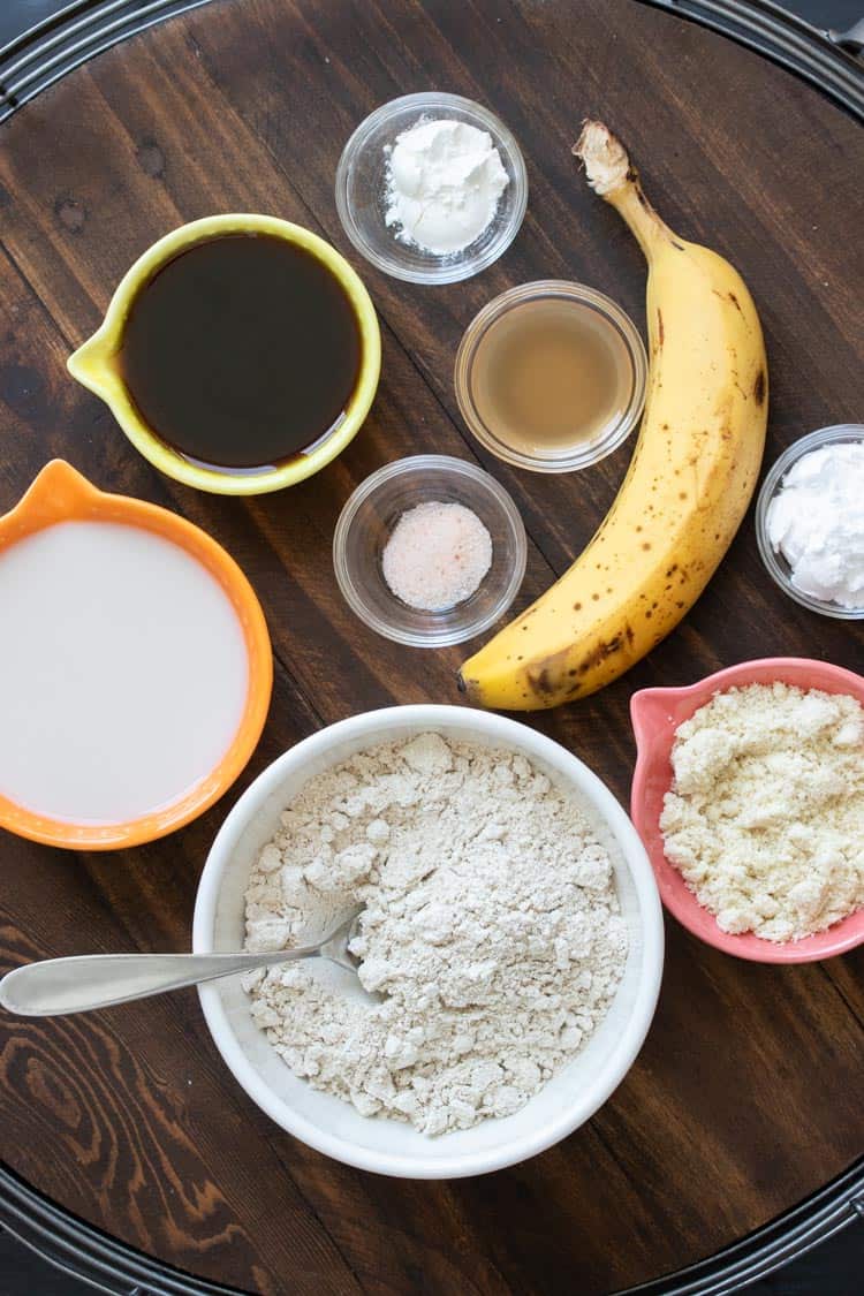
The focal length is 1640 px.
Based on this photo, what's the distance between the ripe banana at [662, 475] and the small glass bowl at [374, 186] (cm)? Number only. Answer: 14.2
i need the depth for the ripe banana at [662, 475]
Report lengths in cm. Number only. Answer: 54.1
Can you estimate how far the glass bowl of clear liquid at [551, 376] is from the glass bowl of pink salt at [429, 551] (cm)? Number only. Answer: 7.5
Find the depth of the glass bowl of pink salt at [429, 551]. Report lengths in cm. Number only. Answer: 56.8
